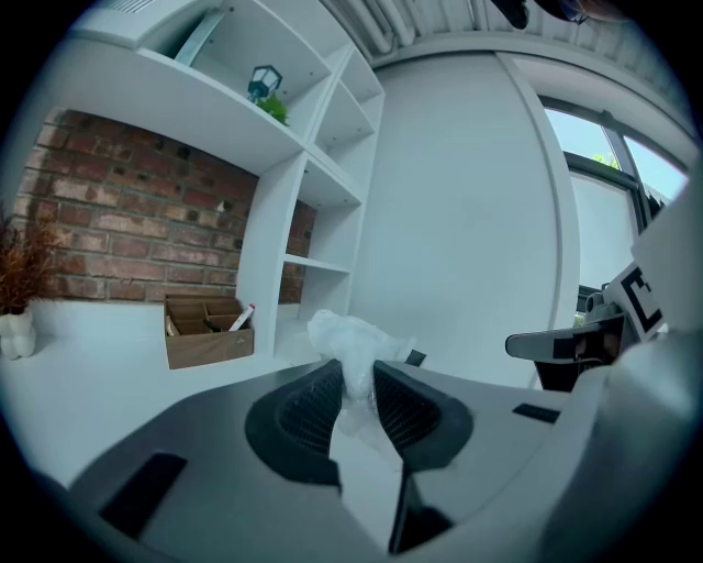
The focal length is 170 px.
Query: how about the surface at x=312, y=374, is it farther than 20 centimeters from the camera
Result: No
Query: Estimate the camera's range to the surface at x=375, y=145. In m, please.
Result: 0.56 meters
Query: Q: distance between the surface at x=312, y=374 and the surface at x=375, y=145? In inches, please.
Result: 30 inches
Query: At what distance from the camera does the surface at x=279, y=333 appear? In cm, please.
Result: 49 centimeters
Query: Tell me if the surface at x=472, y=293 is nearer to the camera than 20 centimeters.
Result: No
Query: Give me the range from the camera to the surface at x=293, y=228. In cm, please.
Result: 68 centimeters
